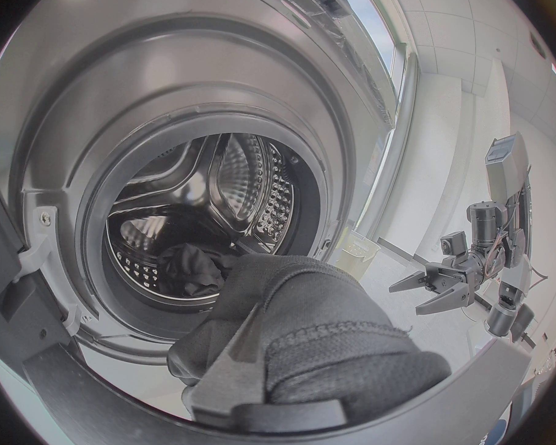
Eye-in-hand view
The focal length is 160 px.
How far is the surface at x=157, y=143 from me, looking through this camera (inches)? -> approx. 3.2 inches
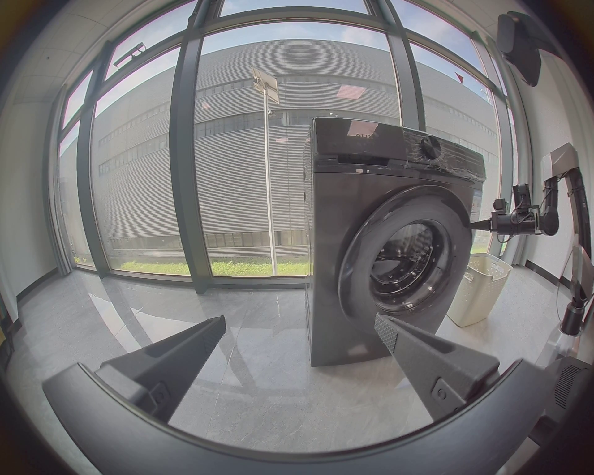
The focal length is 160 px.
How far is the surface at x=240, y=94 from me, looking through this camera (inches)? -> approx. 29.9 inches
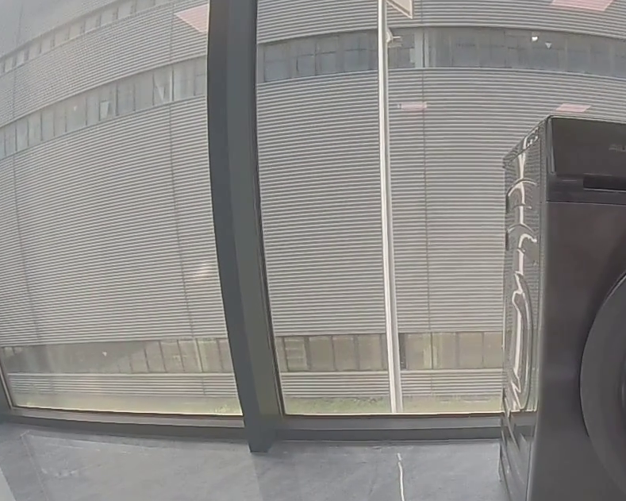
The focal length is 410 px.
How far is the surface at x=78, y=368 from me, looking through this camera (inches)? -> approx. 64.0 inches
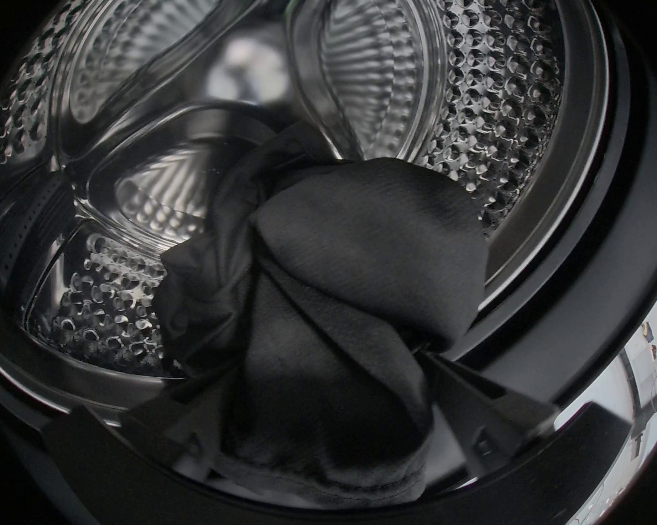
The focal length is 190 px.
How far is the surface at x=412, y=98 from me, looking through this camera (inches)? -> approx. 7.0 inches
